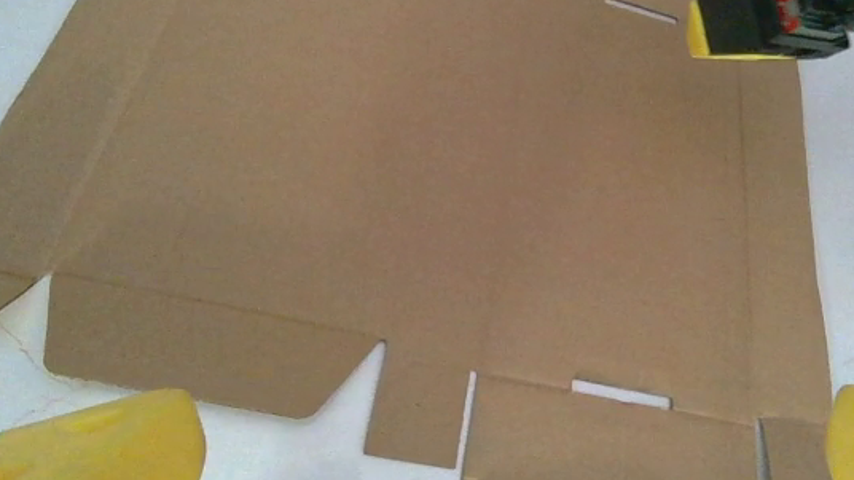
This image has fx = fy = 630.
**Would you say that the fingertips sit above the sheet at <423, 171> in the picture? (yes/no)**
No

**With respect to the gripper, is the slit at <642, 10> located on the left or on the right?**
Right

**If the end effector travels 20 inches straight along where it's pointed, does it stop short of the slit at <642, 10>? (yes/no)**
No

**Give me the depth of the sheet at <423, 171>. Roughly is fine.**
14 inches

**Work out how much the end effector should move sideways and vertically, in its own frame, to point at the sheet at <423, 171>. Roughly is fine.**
2 inches left, 3 inches down

